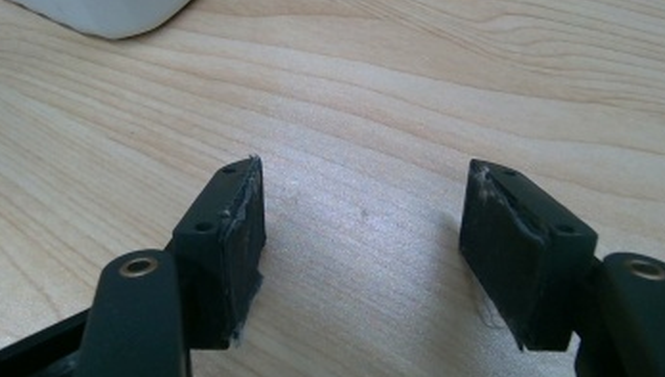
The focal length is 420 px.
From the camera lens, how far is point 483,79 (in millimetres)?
136

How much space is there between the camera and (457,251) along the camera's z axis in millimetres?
109

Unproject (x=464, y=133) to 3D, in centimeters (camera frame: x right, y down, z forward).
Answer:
(4.0, -1.7, 12.6)

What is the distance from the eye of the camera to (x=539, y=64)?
0.14 metres

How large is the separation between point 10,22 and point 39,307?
0.11 m

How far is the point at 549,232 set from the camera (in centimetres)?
6.8

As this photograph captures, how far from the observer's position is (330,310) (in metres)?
0.10

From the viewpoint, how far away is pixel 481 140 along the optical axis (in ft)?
0.41

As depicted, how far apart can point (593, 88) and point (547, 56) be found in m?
0.02

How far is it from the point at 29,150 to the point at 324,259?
0.09m

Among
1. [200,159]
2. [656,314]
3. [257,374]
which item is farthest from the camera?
[200,159]

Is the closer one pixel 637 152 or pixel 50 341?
pixel 50 341

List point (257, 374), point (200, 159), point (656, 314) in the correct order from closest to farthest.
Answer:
1. point (656, 314)
2. point (257, 374)
3. point (200, 159)

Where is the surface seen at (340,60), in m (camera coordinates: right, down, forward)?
(0.003, -0.044, 0.140)

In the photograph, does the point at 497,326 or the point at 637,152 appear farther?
the point at 637,152

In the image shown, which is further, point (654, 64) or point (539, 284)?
point (654, 64)

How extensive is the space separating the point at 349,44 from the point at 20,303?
121 millimetres

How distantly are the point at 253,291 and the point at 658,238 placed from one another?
4.20 inches

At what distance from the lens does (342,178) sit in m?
0.12

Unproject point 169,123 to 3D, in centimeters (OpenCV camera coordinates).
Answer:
(-5.0, -2.0, 12.7)

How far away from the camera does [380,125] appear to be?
127 millimetres

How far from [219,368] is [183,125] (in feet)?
0.23

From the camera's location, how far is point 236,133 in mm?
126
